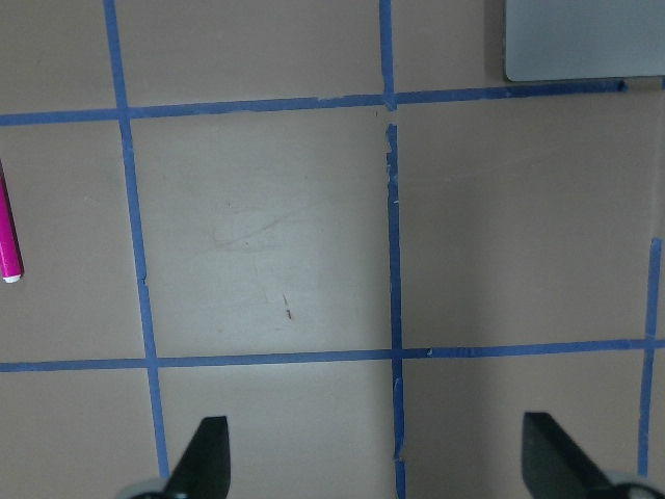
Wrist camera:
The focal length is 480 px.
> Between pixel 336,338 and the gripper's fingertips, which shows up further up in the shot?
pixel 336,338
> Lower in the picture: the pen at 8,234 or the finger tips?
the finger tips
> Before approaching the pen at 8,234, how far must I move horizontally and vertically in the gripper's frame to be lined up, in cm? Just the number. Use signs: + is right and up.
[-32.1, 4.0]
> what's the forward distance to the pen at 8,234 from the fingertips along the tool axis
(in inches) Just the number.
11.6
